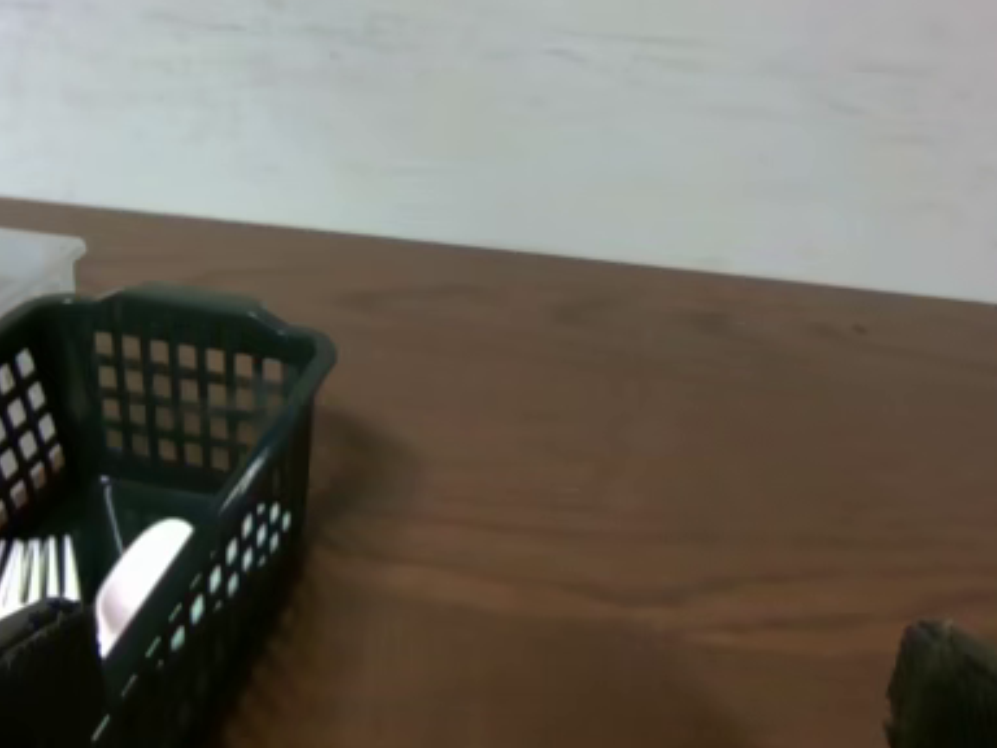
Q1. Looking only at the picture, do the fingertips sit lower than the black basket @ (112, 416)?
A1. yep

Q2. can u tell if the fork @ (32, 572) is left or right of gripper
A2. left

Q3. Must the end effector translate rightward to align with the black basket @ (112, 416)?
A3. nope

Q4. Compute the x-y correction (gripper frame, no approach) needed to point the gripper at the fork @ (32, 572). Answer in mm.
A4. left 167mm, down 122mm

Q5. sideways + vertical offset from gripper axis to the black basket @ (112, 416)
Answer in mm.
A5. left 158mm, down 92mm

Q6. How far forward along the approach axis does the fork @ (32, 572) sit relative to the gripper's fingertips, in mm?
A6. approx. 174mm

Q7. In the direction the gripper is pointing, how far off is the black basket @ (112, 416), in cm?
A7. approx. 23.8cm

